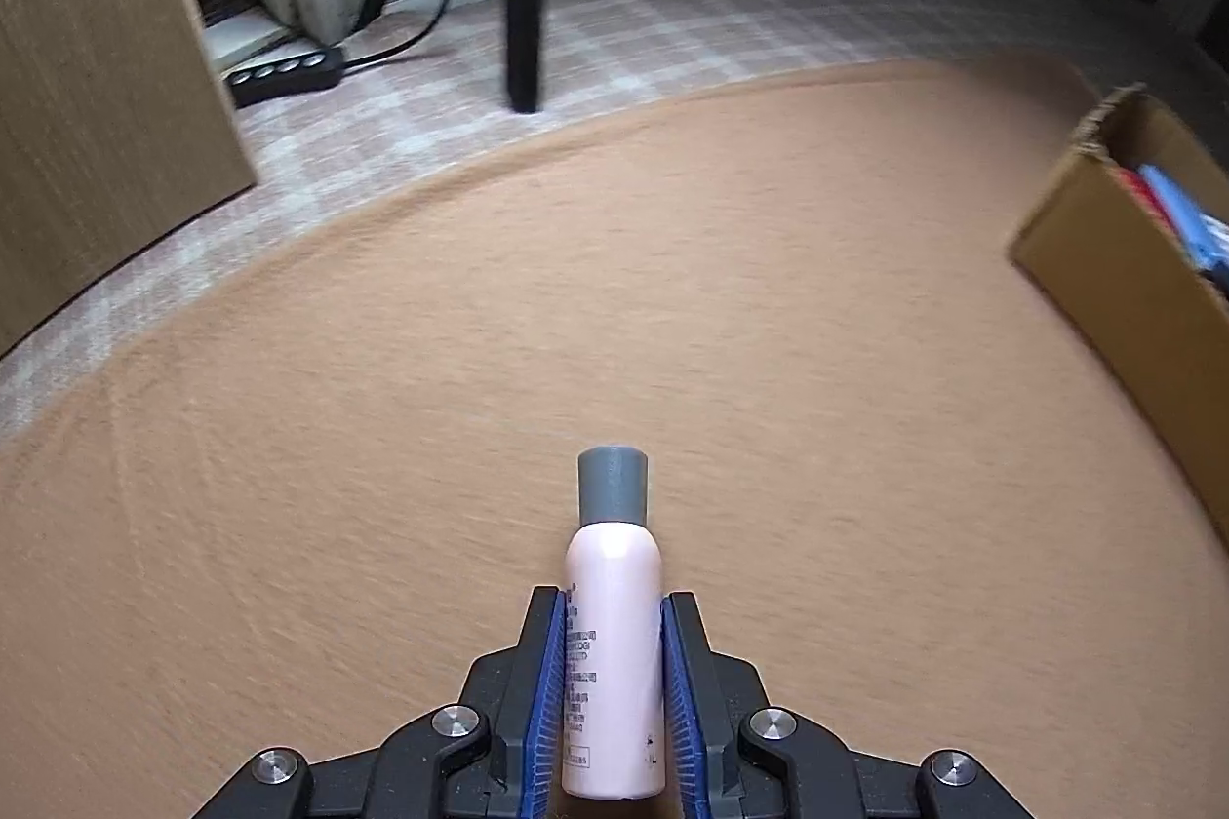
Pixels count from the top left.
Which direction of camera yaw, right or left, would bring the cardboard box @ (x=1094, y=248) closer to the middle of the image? right
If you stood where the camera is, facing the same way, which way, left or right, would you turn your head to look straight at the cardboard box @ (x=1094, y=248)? right
